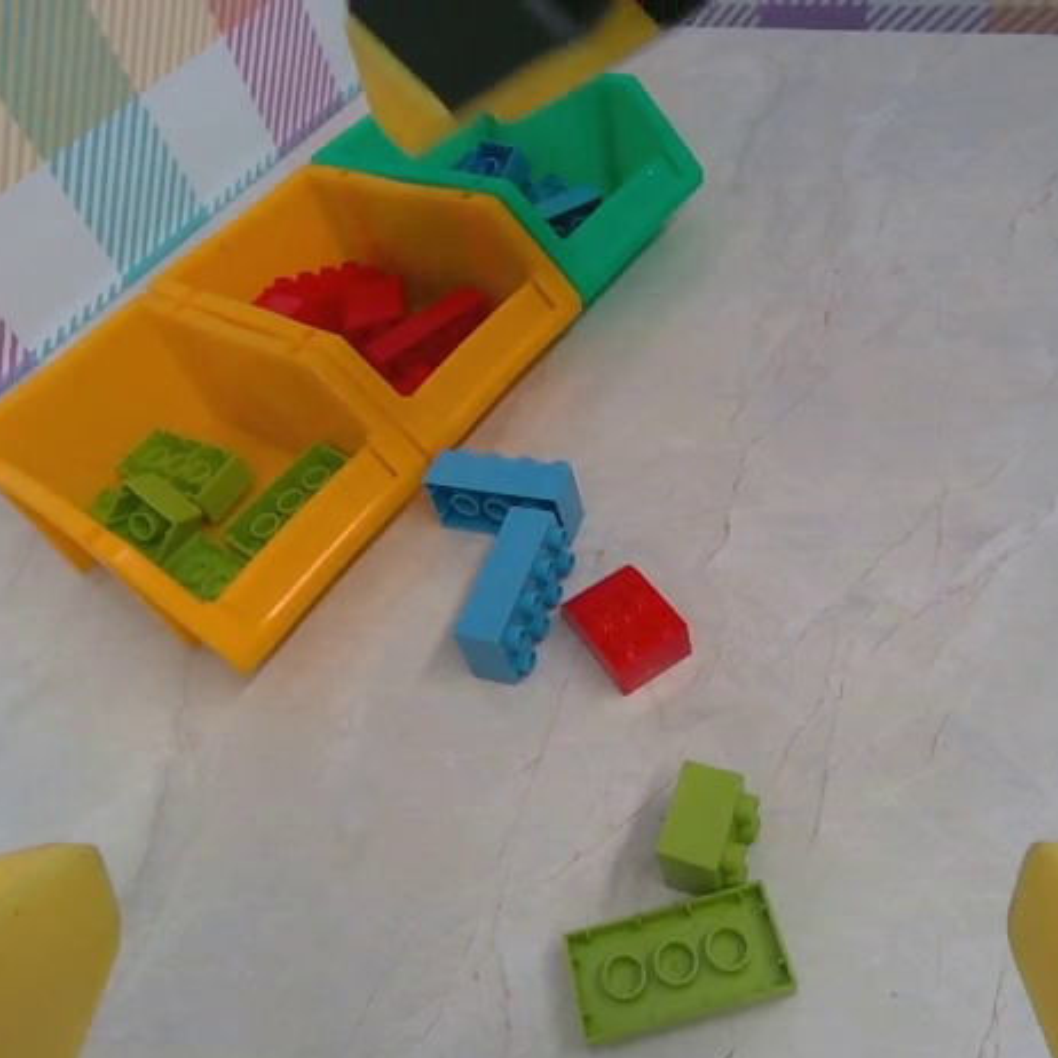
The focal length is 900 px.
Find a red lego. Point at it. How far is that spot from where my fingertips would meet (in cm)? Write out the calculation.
Where the fingertips would meet: at (562, 892), depth ≈ 9.3 cm
Red lego: at (626, 624), depth ≈ 33.5 cm
Ahead = object depth − fingertip depth = 33.5 − 9.3 = 24.2 cm
Right of the fingertips ≈ 2.6 cm
Down from the fingertips ≈ -0.9 cm
Straight-line distance = √(ahead² + right² + down²) = √(24.2² + 2.6² + (-0.9)²) = 24.4 cm
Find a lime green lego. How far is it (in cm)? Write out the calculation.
Position in the image: (708, 956)
Opposite edges: (575, 993), (780, 936)
Size in the image = √((780 − 575)² + (993 − 936)²) = 213 px
Actual size ≈ 6.4 cm
Distance from the camera = focal length × actual size / size in the image = 900 × 6.4 / 213 = 27.0 cm
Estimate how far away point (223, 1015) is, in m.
0.29
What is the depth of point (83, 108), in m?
0.60
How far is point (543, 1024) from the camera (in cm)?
27.3
